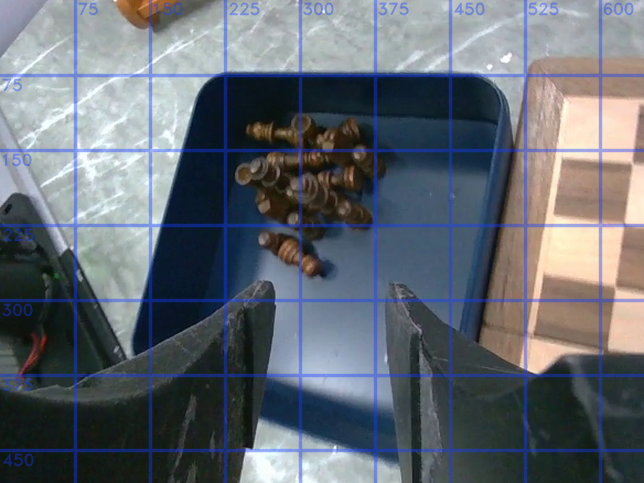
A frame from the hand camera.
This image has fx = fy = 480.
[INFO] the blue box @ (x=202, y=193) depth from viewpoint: 31 centimeters
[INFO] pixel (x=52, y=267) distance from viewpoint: 39 centimeters
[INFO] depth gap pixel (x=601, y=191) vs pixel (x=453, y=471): 16 centimeters
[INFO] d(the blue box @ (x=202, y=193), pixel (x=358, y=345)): 14 centimeters
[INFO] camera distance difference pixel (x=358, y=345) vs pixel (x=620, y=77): 5 centimeters
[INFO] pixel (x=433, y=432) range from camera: 7 centimeters
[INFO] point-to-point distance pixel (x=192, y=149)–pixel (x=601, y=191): 23 centimeters
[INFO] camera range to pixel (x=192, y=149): 30 centimeters
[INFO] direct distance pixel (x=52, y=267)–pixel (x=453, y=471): 40 centimeters
